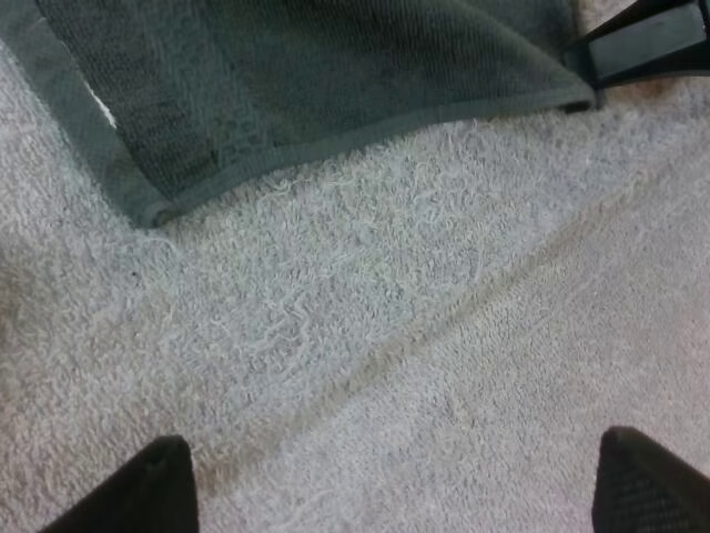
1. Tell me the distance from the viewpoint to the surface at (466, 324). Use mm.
282 mm or so.
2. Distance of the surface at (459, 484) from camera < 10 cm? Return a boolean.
false
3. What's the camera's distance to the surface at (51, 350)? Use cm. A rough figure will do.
Somewhere near 22 cm.
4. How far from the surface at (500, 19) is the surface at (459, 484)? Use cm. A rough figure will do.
I'd say 20 cm.
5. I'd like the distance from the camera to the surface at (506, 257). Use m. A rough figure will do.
Roughly 0.29 m from the viewpoint.
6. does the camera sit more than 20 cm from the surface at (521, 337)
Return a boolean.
true
